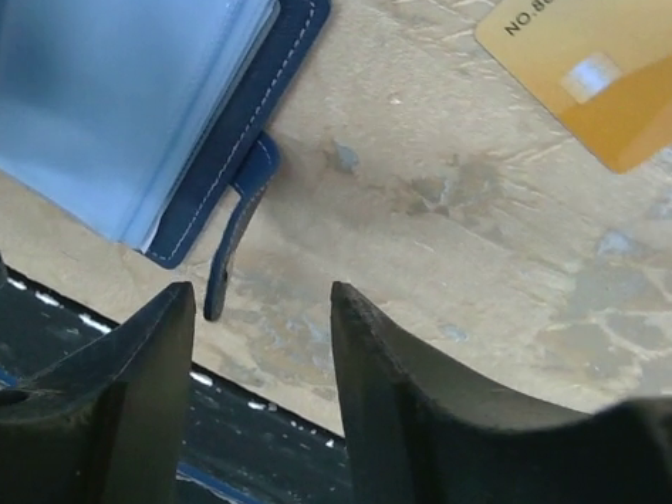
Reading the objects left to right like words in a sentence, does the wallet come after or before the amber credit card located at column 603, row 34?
before

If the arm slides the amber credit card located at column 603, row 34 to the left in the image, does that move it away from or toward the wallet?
toward

